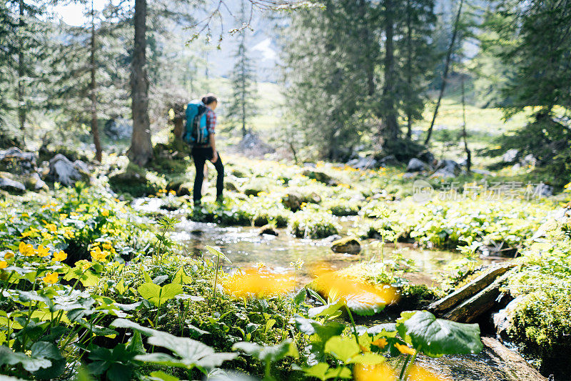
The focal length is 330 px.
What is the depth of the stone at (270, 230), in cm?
638.7
